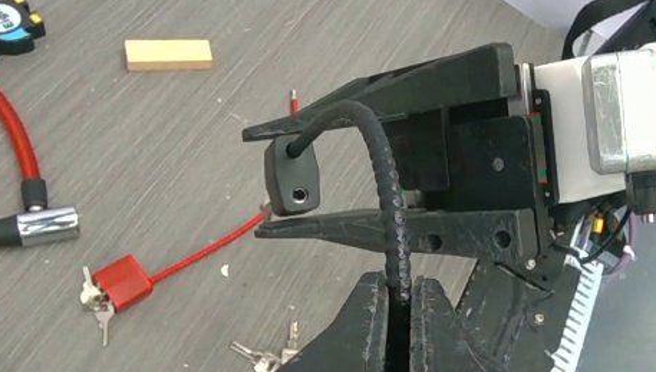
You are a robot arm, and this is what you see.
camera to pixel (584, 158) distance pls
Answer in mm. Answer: That's 241 mm.
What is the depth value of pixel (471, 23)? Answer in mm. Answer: Its depth is about 760 mm.
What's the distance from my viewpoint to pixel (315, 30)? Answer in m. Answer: It's about 0.68 m away.
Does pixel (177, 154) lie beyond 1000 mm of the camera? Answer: No
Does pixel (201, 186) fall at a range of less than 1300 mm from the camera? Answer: Yes
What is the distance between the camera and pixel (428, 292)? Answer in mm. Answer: Looks like 121 mm.
